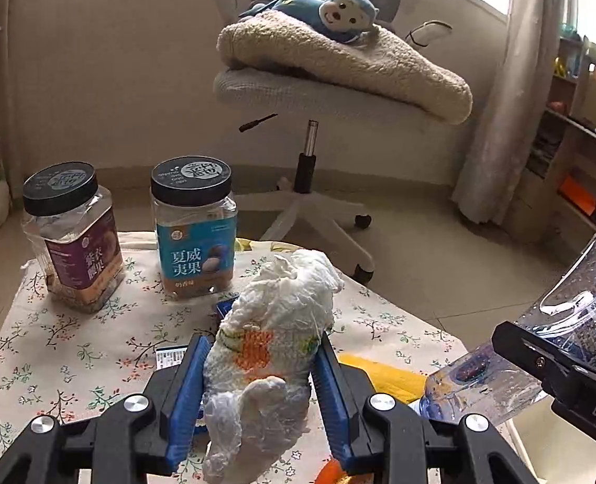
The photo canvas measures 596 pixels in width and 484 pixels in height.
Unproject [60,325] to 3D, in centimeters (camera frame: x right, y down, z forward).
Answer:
(-28.4, 9.8, 30.3)

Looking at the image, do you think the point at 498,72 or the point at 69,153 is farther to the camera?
the point at 498,72

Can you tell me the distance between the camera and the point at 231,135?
1.17 meters

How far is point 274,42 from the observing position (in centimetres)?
52.7

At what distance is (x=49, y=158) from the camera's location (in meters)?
0.95

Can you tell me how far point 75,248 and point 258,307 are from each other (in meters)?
0.28

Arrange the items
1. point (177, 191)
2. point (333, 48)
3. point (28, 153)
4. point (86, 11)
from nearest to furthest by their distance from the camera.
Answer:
point (177, 191)
point (333, 48)
point (86, 11)
point (28, 153)

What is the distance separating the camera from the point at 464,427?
6.5 cm

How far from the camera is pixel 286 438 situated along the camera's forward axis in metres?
0.10

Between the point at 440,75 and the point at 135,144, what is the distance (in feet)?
3.39

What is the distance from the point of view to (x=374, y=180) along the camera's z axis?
143.2 cm

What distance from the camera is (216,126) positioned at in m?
1.13

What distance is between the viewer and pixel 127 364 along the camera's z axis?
295 millimetres

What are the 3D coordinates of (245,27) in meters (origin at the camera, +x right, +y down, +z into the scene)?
(-0.087, -0.420, 0.524)

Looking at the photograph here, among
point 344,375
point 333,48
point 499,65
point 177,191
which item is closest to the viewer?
point 344,375

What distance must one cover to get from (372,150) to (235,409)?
54.72 inches

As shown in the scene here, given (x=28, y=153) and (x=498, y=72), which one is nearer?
(x=28, y=153)

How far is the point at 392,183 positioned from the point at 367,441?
149.4cm

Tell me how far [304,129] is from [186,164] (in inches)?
37.60

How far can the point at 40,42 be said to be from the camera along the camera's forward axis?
0.69 meters

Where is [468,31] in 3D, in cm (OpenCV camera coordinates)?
(82.2, -98.0, 110.4)

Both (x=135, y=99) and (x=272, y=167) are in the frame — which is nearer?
(x=135, y=99)

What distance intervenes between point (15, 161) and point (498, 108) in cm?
194.7
